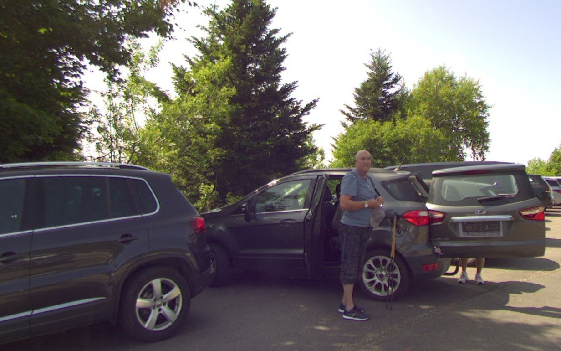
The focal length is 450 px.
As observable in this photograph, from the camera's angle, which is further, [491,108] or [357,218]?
[491,108]

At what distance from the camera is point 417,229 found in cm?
542

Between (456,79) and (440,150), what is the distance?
4.91 meters

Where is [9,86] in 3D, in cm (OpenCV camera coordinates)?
(-423, -134, 710)

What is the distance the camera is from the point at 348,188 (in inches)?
190

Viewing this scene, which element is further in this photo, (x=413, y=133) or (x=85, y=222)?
(x=413, y=133)

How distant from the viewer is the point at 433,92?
2753cm

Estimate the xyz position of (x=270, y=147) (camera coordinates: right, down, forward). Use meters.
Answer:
(-0.30, -0.82, 14.01)

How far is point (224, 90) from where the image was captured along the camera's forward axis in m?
12.9

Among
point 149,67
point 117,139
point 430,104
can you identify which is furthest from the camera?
point 430,104

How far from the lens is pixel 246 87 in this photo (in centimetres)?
1427

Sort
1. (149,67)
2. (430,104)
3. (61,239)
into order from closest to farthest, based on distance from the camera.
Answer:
(61,239)
(149,67)
(430,104)

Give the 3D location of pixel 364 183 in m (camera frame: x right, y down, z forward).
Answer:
(0.91, 0.09, 4.89)

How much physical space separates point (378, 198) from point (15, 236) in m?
3.34

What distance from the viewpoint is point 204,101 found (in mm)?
11925

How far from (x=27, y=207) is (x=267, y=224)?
10.4ft

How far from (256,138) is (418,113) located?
16.0 metres

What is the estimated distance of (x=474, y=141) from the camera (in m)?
30.9

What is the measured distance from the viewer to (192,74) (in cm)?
1237

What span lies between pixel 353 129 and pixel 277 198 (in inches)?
793

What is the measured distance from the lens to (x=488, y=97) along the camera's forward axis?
99.1 feet

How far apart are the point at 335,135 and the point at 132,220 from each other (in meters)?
26.0

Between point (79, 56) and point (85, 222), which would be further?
point (79, 56)
